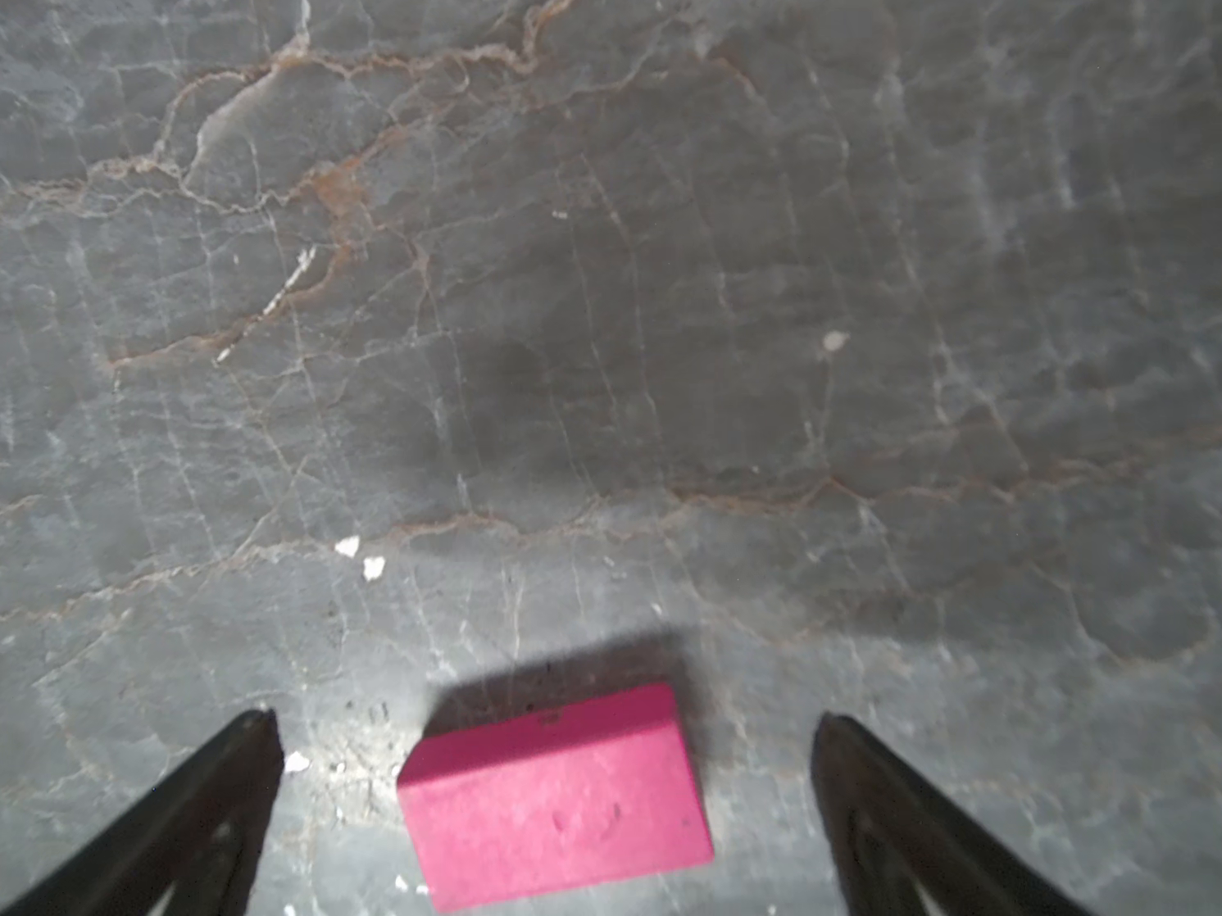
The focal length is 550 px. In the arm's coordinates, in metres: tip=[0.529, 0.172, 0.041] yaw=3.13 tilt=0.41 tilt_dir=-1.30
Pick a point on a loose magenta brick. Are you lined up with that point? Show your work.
Loose magenta brick: pixel (553, 802)
Where the gripper would land: (573, 663)
Error right in the image ≈ -0.002 m
Error up in the image ≈ -0.021 m
Image right, in the arm's axes = (cos(yaw), sin(yaw)) = (cos(3.13), sin(3.13)) = (-1.000, 0.012)
Image up, in the arm's axes = (-sin(yaw), cos(yaw)) = (-0.012, -1.000)
Move = error right × image right + error up × image up = -0.002 × (-1.000, 0.012) + (-0.021) × (-0.012, -1.000) = (0.002, 0.021) m
Target = tip + move = (0.529, 0.172) + (0.002, 0.021) = (0.531, 0.193) m
Length of the move = √(0.002² + 0.021²) = 0.021 m
Lined up (within 0.02 m)? 0.021 ≥ 0.02, so no
